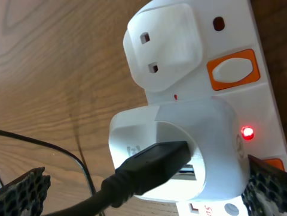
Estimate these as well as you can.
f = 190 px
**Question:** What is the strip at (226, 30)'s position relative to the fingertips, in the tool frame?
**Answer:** right: 4.4 centimetres / up: 6.6 centimetres / forward: 2.7 centimetres

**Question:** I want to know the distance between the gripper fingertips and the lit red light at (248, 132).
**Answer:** approximately 6.0 centimetres

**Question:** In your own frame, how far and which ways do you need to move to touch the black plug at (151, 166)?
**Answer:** right: 0.6 centimetres / up: 3.0 centimetres / back: 2.5 centimetres

